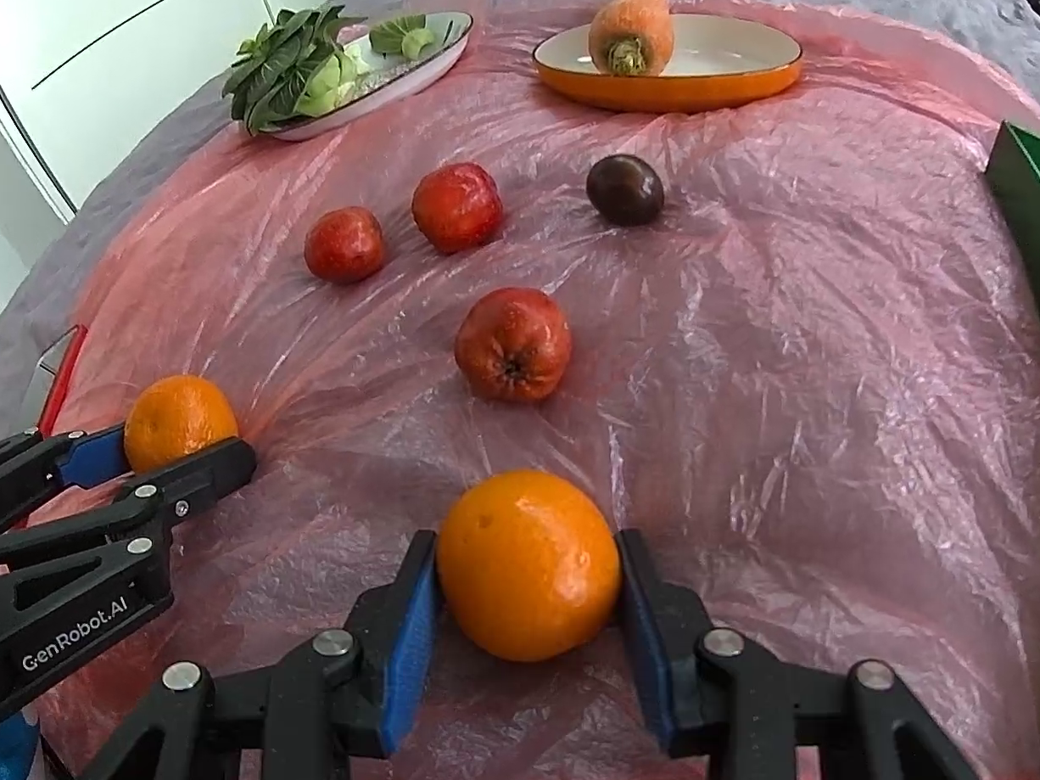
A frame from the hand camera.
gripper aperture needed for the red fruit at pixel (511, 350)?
Maybe 3.2 cm.

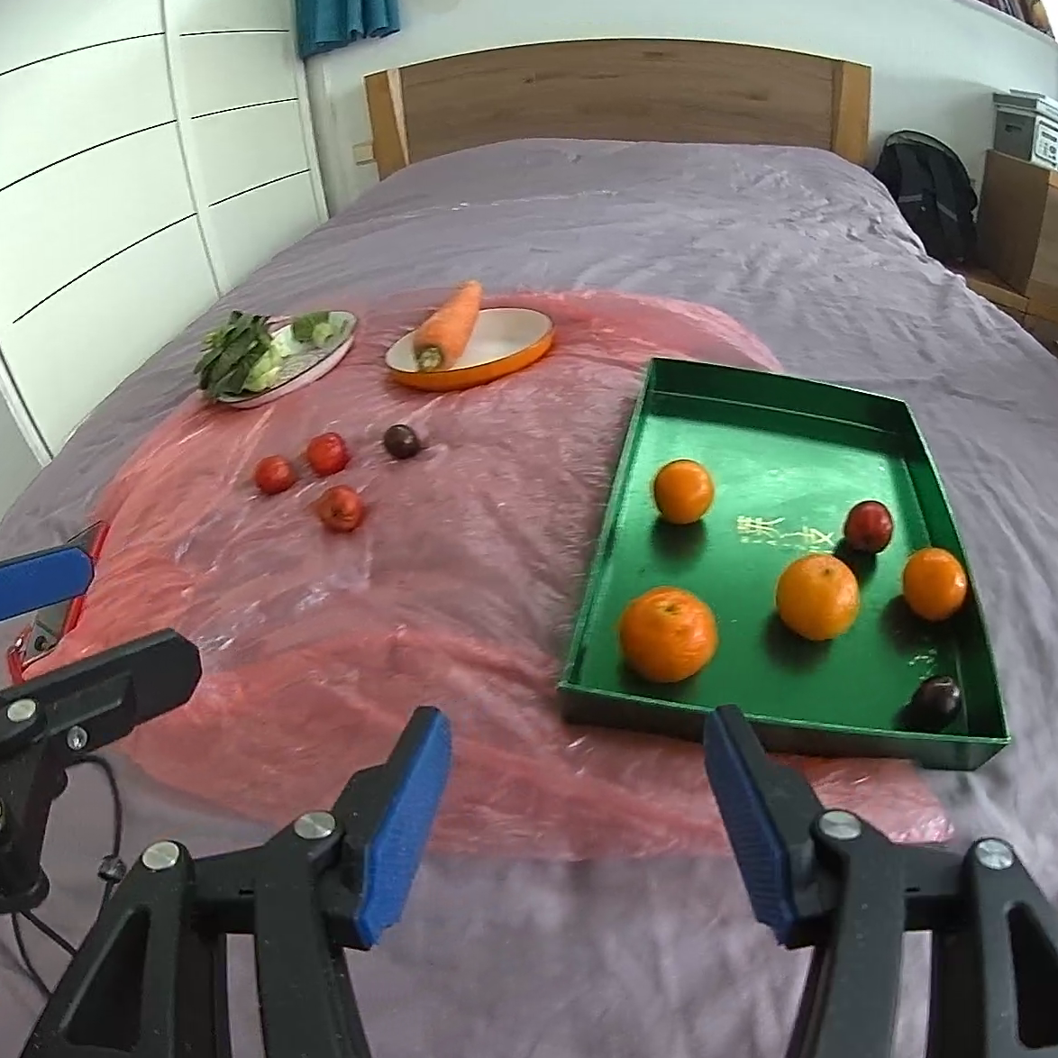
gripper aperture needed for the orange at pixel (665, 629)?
Maybe 4.5 cm.

